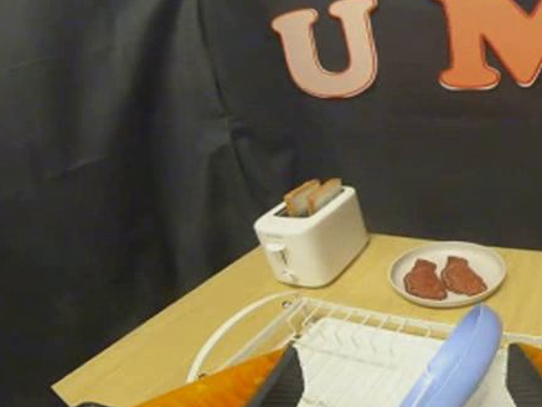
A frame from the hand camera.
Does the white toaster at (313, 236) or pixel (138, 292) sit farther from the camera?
Pixel (138, 292).
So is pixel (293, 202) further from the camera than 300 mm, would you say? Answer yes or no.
Yes.
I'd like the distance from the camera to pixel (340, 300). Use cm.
50.9 cm.
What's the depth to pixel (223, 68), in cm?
100.2 cm.
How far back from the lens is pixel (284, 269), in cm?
59.9 cm.
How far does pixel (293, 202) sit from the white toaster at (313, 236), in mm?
90 mm.
